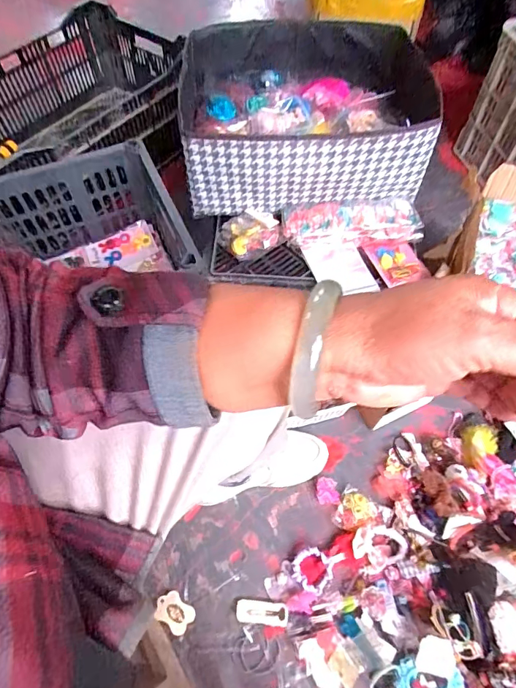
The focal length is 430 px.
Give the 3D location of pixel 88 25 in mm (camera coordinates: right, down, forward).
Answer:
(-500, -937, 1254)

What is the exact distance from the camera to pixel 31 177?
0.778m

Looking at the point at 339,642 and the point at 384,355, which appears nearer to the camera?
the point at 384,355

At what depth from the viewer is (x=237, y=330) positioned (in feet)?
0.710

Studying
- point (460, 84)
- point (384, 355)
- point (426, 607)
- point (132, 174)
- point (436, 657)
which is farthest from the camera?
point (460, 84)

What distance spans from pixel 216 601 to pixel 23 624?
0.553 m

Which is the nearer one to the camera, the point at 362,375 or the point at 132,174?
the point at 362,375

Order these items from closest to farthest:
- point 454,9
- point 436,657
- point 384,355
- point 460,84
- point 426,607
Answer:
point 384,355
point 436,657
point 426,607
point 454,9
point 460,84

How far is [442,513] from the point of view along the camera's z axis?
0.671 metres

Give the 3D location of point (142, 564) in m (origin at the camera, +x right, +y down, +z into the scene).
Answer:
(-0.090, 0.172, 0.332)

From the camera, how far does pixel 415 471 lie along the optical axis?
733mm

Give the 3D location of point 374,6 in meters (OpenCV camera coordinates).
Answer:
(0.305, -0.881, 1.113)

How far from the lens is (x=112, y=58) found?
1.303 meters

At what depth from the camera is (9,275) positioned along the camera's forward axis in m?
0.240

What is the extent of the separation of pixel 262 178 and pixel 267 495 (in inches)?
21.12

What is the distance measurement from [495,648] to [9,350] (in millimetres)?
692

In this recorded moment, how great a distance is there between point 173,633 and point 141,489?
16.87 inches

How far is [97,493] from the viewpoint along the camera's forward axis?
0.330 meters

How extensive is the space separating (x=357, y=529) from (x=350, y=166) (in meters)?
0.584

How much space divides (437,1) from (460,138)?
36.4 centimetres

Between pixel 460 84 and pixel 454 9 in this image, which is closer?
pixel 454 9

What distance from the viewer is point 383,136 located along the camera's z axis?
0.635 m

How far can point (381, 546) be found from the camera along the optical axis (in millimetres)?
681
